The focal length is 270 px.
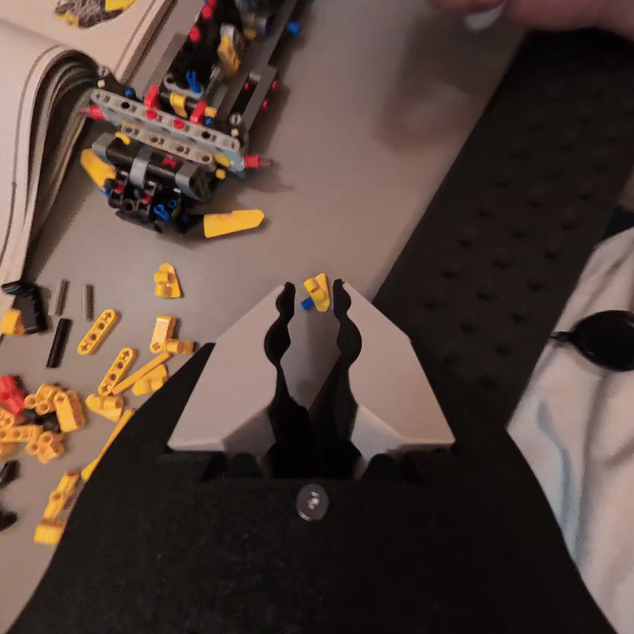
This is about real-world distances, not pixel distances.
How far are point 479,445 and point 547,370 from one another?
15.7 cm

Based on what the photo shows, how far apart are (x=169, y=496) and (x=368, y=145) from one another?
0.693 feet

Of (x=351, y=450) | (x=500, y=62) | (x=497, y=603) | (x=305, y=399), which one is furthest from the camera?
(x=500, y=62)

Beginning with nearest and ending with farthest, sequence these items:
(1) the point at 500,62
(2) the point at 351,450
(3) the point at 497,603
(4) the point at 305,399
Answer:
(3) the point at 497,603
(2) the point at 351,450
(4) the point at 305,399
(1) the point at 500,62

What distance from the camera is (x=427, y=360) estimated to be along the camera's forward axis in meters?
0.09

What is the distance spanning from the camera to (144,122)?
0.15 meters

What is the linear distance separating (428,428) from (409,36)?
0.27 metres

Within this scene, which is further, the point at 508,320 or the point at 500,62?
the point at 500,62

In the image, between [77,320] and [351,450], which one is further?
[77,320]

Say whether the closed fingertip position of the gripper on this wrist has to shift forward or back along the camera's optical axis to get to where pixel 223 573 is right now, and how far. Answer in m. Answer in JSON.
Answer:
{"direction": "back", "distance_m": 0.111}

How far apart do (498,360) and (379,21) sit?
249 mm

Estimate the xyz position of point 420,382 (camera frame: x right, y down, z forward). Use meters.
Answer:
(0.031, 0.020, 0.080)

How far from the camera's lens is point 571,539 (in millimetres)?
159

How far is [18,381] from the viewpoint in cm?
16.4

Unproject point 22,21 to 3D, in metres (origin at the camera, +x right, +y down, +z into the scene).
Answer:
(-0.200, -0.201, 0.181)

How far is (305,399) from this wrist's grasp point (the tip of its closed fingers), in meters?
0.07

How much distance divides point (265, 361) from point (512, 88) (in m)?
0.23

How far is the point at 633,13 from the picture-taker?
0.498ft

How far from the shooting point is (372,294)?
17.3cm

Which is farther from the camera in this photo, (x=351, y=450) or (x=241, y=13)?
(x=241, y=13)

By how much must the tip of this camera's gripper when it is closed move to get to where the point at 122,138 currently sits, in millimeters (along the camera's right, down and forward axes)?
(-115, -91, 5)

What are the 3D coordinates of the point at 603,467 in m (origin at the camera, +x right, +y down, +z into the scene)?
(0.171, 0.090, 0.159)

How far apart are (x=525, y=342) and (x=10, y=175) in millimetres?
310

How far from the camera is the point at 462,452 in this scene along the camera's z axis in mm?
62

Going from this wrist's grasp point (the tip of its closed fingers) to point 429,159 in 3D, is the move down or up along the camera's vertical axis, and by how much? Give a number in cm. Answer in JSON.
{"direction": "up", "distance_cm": 9.3}

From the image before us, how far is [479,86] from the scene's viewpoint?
7.42 inches

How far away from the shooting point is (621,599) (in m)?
0.15
